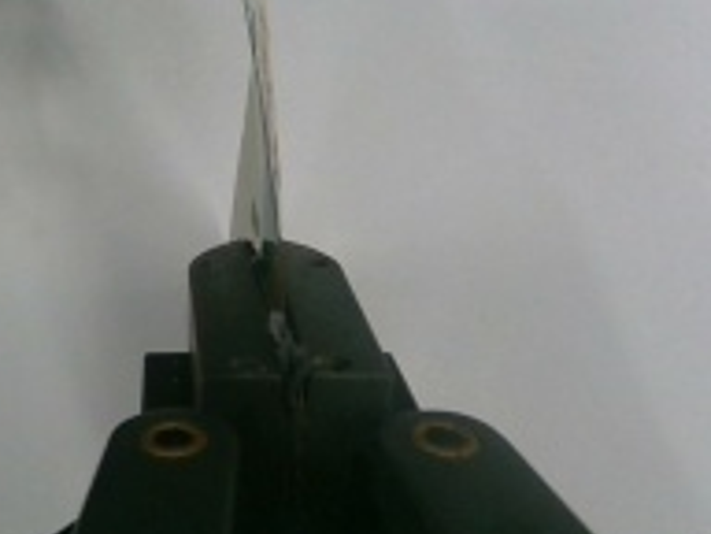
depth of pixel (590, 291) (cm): 30.7
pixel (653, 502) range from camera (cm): 28.7
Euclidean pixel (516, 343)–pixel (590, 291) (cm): 3.4
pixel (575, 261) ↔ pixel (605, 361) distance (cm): 3.7
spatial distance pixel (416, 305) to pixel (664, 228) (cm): 9.6
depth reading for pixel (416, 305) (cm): 29.6
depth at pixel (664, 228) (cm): 31.9
